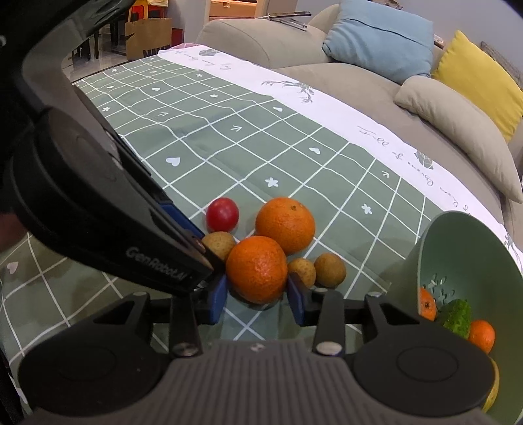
Dragging the mouse pointer from the yellow-green fruit at 300,266 to the cucumber in this image, which way would it move, left or right?

Right.

Suppose the orange at 257,263 was accidentally set down in the cucumber's spot. To return it, should it go right or left in this view?

Left.

Where would you grab the green bowl at 458,259, its left or right side, to pull it in toward the middle of the image?

Left.

